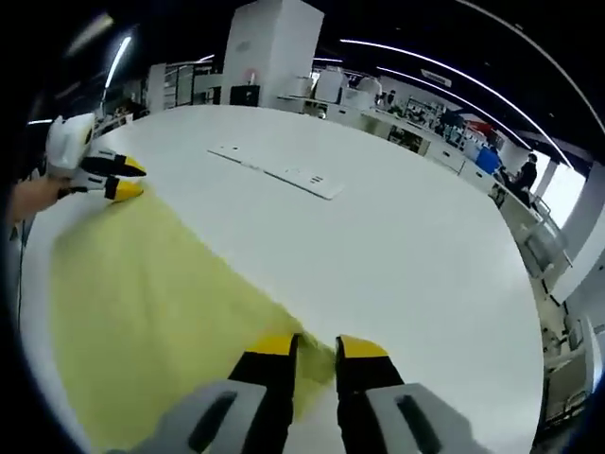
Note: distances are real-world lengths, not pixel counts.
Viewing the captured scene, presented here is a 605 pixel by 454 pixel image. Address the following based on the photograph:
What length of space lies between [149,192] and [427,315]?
1.271ft

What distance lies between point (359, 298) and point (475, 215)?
426 millimetres

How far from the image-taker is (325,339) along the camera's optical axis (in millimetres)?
133

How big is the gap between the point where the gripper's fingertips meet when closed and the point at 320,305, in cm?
2.6

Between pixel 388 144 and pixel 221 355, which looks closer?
pixel 221 355

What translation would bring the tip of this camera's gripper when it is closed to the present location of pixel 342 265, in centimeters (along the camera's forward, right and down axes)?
(6.1, 1.7, -3.3)

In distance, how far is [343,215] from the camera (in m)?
0.249

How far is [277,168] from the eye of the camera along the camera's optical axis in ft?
1.029

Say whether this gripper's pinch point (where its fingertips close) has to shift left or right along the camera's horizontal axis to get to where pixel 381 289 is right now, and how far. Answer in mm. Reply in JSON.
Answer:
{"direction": "right", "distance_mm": 52}

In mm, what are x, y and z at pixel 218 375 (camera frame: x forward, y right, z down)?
(96, -60, 84)

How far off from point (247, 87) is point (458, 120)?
5.245m

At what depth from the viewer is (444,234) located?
268 millimetres

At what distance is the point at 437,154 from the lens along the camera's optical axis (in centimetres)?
158.6

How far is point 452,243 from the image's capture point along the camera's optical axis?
0.835ft

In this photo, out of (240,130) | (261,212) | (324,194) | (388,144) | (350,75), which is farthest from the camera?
(350,75)

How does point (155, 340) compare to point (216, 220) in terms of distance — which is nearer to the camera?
point (155, 340)

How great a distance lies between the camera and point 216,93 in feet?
7.384

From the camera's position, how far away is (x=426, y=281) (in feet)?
0.624

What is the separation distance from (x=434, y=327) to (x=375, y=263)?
9.0 centimetres

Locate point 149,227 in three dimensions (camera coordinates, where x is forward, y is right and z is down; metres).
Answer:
(0.171, -0.186, -0.017)

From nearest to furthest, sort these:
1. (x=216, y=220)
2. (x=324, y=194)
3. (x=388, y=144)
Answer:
(x=216, y=220) < (x=324, y=194) < (x=388, y=144)

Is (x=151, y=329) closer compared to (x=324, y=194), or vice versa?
(x=151, y=329)

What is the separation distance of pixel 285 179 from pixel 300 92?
7.790ft

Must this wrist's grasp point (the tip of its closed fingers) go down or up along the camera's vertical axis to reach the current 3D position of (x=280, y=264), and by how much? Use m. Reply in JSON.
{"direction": "up", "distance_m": 0.035}

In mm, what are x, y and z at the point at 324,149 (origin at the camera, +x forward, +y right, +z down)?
(432, 27, -216)

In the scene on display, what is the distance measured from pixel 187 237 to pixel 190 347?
11.3cm

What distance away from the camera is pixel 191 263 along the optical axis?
0.505ft
